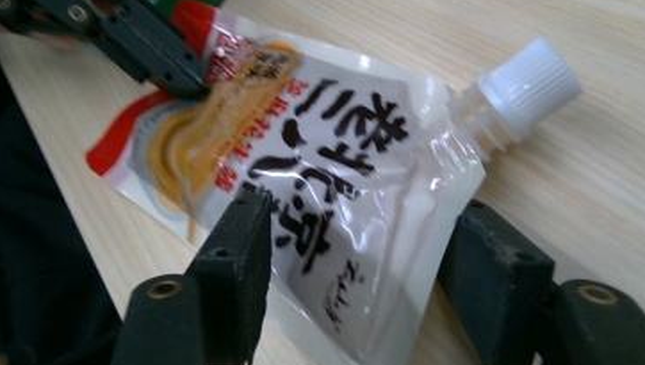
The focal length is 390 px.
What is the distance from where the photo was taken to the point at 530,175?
4.37 inches

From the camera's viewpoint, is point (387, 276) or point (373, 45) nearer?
point (387, 276)

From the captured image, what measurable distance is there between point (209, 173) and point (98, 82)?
12.6 cm

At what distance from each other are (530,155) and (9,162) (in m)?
0.36

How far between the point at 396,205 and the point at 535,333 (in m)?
0.04

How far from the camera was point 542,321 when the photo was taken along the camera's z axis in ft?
0.22

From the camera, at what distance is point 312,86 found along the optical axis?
0.13 metres

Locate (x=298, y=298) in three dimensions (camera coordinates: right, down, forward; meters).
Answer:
(-0.007, 0.033, 0.108)

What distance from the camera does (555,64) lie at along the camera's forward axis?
0.292 ft

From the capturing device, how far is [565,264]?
10.0 cm

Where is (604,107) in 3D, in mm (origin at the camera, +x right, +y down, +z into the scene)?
(80, -21, 110)

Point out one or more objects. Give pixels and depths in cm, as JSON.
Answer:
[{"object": "white screw cap", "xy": [528, 86], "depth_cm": 9.1}, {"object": "sesame-peanut sauce pouch", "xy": [323, 173], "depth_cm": 11.0}]

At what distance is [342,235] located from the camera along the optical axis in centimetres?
10.4

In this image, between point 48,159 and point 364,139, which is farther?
point 48,159

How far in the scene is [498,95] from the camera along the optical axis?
0.09 meters

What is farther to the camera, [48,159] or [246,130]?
[48,159]

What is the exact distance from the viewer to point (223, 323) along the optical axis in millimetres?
69

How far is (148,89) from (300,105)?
0.10 m
